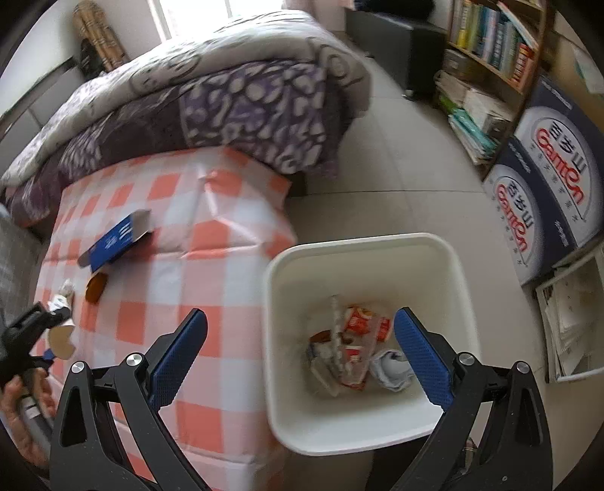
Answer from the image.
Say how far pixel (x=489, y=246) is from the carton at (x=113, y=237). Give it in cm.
83cm.
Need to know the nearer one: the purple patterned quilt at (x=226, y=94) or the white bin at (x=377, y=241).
The white bin.
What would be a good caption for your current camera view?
A gripper's view of a white tub beside a checked tablecloth in a bedroom.
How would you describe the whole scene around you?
A surface covered in a red-and-white checked cloth is on the left, with a blue item and a few other small things on it, and a white tub holding wrappers and other litter is next to it. Behind them is a bed with patterned bedding on a tiled floor. Along the right side are shelves of books and dark boxes with red and white logos.
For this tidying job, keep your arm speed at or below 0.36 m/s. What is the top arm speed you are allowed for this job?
0.36 m/s
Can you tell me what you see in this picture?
I see a bedroom with a checked cloth-covered surface holding a few items, a white tub with crumpled wrappers in it, a bed, and a shelf of books.
